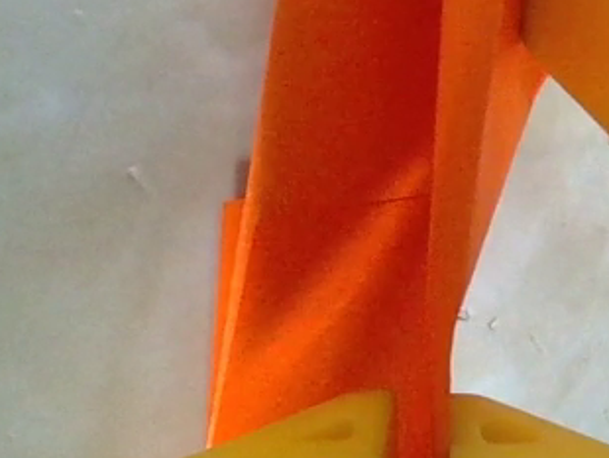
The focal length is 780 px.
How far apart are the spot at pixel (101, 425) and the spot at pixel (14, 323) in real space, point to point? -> About 1.6 cm.
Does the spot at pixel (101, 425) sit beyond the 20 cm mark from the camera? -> No.
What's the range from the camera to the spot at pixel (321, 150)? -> It's 9.5 cm away.
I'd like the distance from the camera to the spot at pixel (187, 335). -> Somewhere near 9.3 cm.
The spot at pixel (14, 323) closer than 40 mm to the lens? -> No.
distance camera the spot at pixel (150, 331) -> Around 9.0 cm.
